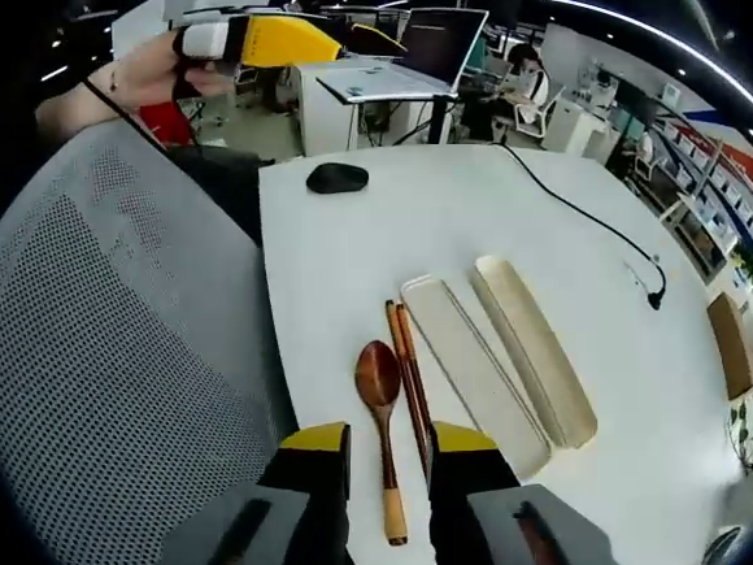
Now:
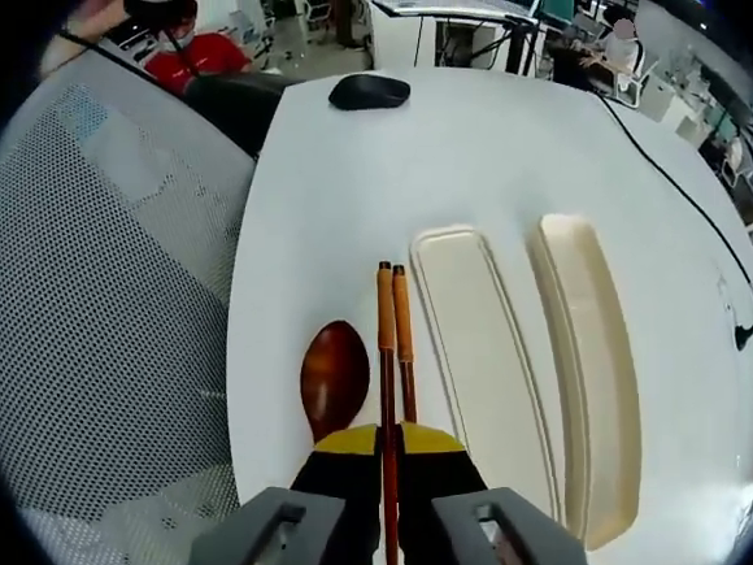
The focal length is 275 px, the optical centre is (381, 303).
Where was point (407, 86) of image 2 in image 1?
[365, 172]
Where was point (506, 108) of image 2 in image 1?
[440, 180]
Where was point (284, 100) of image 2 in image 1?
[263, 182]
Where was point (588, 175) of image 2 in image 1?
[505, 222]
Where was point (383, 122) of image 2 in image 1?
[352, 203]
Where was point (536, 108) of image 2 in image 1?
[462, 174]
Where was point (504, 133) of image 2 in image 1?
[441, 203]
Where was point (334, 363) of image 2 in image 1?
[376, 367]
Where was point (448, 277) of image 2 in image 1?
[427, 308]
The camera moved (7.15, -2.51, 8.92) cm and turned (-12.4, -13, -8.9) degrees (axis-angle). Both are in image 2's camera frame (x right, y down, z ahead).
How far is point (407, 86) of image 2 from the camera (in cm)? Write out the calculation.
Match in image 1: (365, 172)
Lens distortion: too large to triangulate
Depth by eye ≈ 25.8 cm
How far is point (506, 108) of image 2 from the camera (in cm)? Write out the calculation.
Match in image 1: (440, 180)
Lens distortion: too large to triangulate
Depth by eye ≈ 26.3 cm
